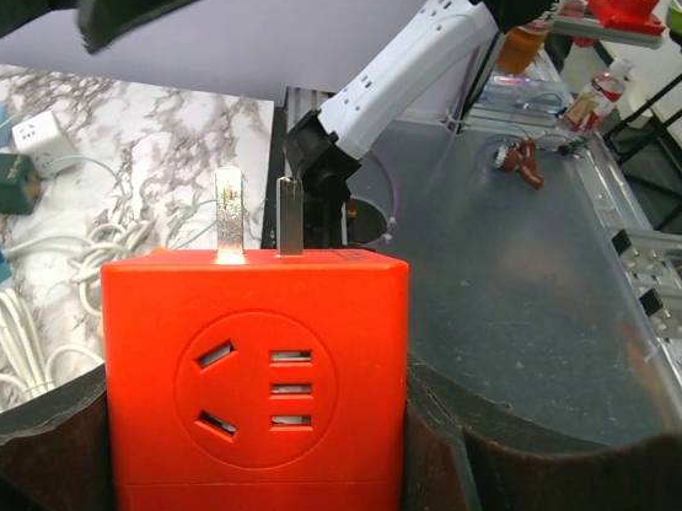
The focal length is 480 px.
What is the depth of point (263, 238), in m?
0.642
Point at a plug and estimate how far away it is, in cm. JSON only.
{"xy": [41, 138], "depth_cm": 60.8}
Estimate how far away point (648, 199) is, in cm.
215.3
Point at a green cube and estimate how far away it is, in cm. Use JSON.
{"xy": [3, 179], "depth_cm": 56.6}
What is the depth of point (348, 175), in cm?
56.7
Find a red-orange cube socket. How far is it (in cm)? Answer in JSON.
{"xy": [257, 371], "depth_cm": 9.1}
